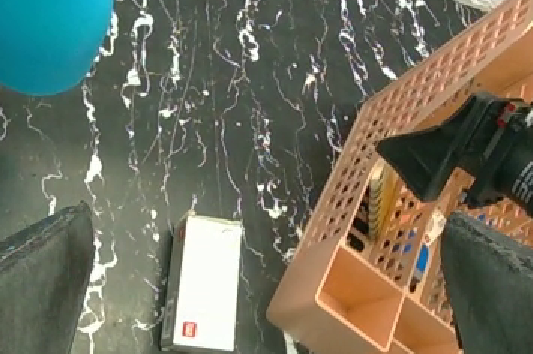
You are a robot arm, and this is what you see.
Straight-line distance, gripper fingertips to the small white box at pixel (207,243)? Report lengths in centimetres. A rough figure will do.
38 centimetres
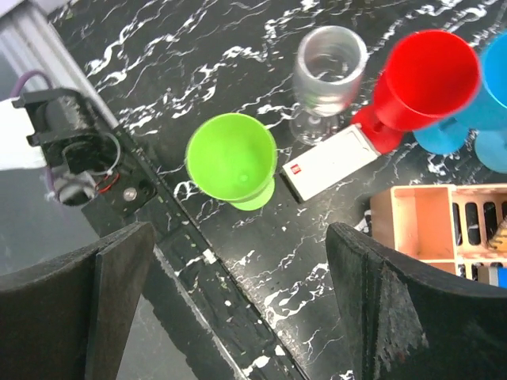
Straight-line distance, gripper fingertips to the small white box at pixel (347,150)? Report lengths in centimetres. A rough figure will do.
30 centimetres
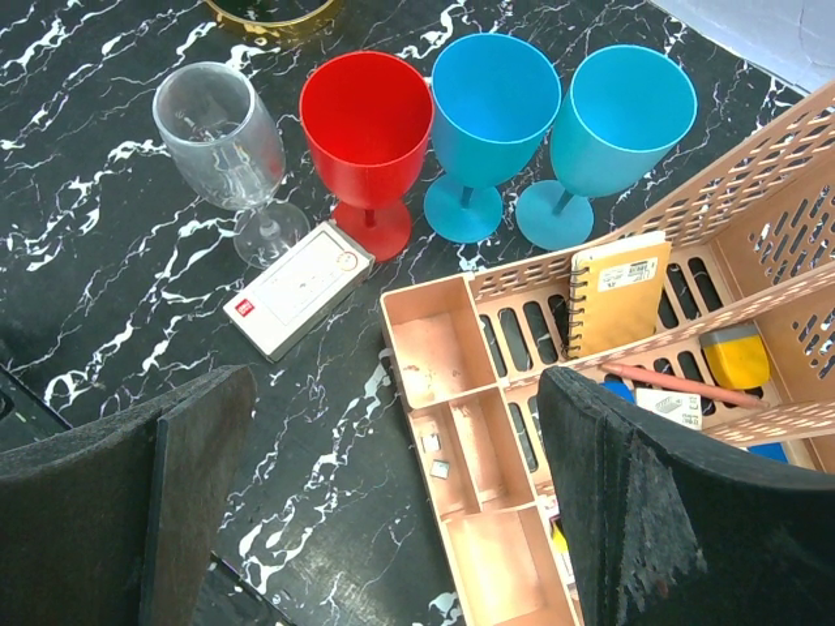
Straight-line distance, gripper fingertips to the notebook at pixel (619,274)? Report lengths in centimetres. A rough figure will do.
30 centimetres
